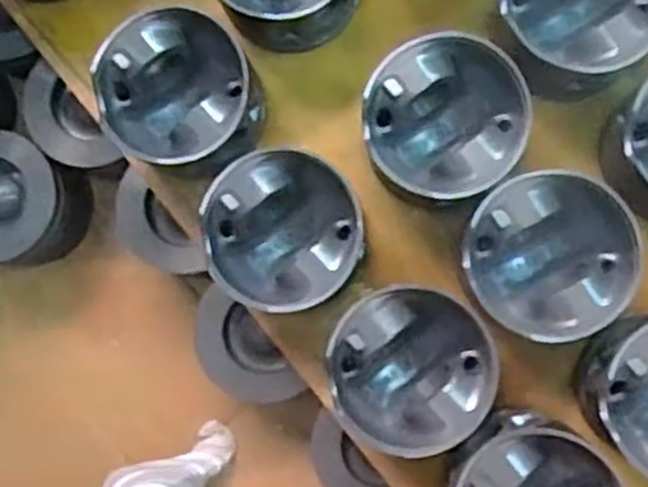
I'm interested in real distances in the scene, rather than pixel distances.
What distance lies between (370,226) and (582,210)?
0.13 metres

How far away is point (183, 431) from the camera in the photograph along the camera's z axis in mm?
637

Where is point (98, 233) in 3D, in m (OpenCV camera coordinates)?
(-0.167, -0.007, 0.635)

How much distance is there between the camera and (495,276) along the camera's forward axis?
498 mm

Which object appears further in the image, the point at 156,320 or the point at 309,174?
the point at 156,320

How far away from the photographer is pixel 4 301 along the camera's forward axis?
64.3cm

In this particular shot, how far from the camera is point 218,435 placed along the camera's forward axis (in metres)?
0.62

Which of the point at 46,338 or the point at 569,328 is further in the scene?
the point at 46,338

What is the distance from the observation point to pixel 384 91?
18.53 inches

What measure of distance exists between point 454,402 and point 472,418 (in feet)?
0.04

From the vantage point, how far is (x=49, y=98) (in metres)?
0.58

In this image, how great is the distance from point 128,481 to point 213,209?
186mm

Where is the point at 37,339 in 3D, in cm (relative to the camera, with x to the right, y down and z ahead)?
(-21.5, 7.2, 64.4)

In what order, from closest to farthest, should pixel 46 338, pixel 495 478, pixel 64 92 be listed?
pixel 495 478 < pixel 64 92 < pixel 46 338

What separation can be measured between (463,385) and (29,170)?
32.9 centimetres

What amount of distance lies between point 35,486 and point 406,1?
1.424 ft

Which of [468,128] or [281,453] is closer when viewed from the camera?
[468,128]

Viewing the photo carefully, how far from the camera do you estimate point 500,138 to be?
46.8 centimetres

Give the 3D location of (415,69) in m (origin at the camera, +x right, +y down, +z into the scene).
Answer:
(0.050, -0.096, 0.470)

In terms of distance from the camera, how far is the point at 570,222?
48.9 centimetres

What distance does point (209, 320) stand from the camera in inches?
21.53

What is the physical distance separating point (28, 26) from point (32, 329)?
0.23m

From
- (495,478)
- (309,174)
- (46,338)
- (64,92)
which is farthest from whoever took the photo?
(46,338)
